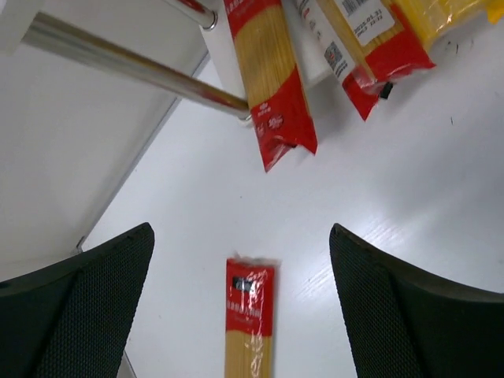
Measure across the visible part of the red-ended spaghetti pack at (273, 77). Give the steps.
Actual span ≈ 7.1 cm
Edges: (244, 85), (298, 72)
Span in pixels = √((298 - 244)² + (85 - 72)²) = 56 px
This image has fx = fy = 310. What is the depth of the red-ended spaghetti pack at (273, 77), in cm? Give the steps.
Depth = focal length × actual span / span in pixels = 310 × 7.1 / 56 = 39.3 cm
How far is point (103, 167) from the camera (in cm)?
65.8
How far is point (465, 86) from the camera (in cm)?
34.5
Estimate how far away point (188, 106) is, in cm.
58.9
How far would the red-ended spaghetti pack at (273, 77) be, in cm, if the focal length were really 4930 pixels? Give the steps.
Depth = focal length × actual span / span in pixels = 4930 × 7.1 / 56 = 625.1 cm
